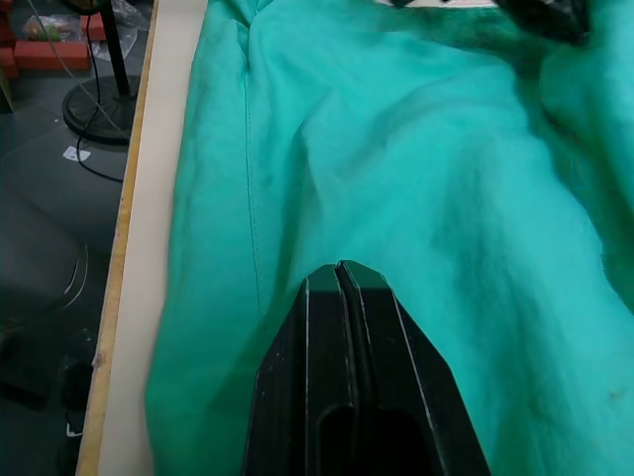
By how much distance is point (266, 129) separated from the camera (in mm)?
142

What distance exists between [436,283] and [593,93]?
10.6cm

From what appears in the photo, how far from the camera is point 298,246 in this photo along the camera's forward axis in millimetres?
105

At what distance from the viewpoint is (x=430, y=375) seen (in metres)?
0.062

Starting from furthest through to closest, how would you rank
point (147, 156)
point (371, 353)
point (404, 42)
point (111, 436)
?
point (404, 42) > point (147, 156) > point (111, 436) > point (371, 353)

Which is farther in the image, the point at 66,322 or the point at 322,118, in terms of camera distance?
the point at 66,322

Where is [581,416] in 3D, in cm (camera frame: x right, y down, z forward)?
(5.2, 3.6, 7.7)

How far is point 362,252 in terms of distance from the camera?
10.5 cm

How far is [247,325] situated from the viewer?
0.318 feet

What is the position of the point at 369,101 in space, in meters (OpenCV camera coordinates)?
(0.021, -0.053, 0.156)

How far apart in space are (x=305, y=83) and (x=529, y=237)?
0.106 m

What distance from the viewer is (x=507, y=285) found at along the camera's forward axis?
9.7 cm

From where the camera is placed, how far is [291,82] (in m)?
0.163

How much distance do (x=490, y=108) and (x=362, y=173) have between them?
7.5cm

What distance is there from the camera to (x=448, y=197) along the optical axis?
0.118 metres

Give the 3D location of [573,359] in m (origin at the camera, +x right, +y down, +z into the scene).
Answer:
(0.056, 0.027, 0.084)

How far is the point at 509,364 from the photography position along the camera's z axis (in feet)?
0.283

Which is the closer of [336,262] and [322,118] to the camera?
[336,262]

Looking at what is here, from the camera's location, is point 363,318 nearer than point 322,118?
Yes

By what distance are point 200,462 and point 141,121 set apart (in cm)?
12.3

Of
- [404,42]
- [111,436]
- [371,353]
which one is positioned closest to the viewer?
[371,353]

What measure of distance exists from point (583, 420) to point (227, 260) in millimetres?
88
